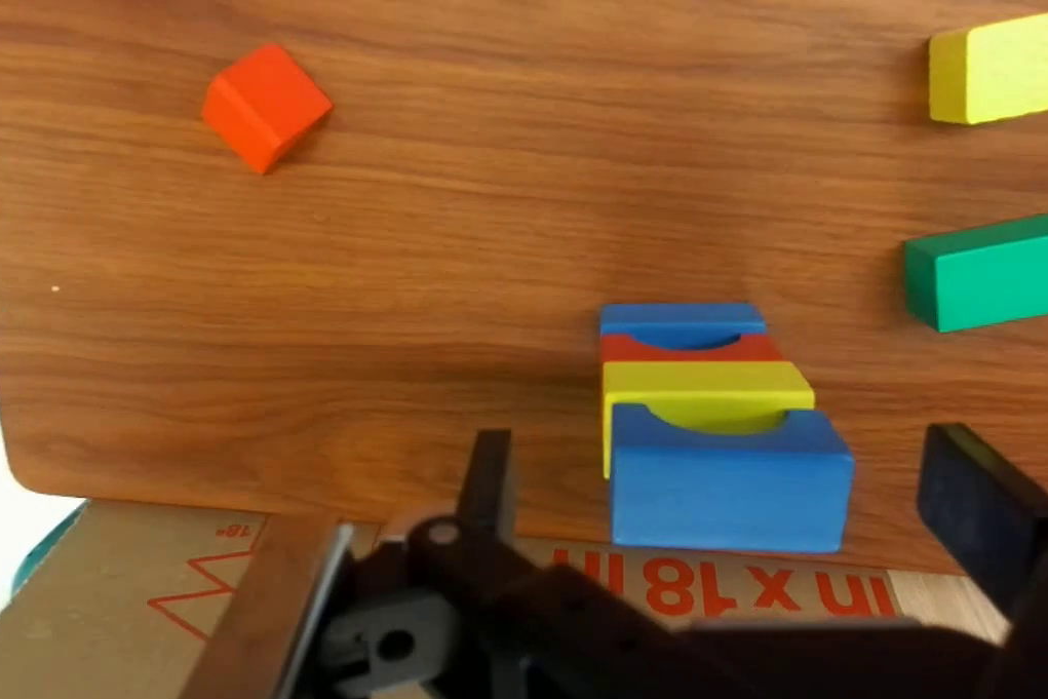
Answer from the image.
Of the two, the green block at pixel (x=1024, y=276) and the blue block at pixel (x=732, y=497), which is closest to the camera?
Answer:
The blue block
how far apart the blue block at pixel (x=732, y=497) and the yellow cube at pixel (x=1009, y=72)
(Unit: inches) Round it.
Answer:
6 inches
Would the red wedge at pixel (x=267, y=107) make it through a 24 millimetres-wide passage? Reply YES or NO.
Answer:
NO
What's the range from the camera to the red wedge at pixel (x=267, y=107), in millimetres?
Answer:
258 millimetres
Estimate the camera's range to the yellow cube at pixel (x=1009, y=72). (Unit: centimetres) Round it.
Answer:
24 centimetres
